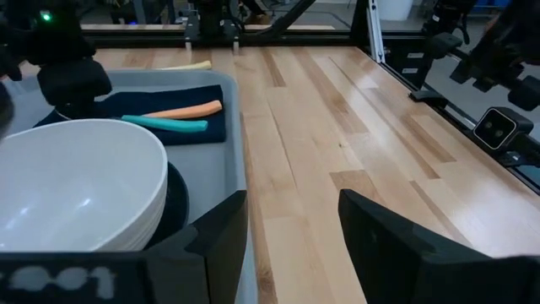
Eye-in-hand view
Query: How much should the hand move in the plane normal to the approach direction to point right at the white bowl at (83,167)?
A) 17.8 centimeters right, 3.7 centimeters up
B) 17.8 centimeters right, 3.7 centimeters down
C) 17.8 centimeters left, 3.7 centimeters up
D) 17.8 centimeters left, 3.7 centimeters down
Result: D
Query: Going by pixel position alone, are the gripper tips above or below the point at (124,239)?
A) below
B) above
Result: B
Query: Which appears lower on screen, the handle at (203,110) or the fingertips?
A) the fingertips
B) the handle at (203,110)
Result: A
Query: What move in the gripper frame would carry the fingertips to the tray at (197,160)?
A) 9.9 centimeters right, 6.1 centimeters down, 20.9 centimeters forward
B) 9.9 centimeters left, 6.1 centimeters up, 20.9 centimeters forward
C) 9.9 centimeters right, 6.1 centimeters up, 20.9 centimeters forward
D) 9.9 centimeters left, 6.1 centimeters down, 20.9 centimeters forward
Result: D
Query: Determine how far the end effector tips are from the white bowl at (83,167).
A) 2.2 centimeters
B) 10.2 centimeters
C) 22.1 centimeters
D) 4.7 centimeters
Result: C
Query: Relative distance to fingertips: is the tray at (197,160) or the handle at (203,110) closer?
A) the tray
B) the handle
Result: A
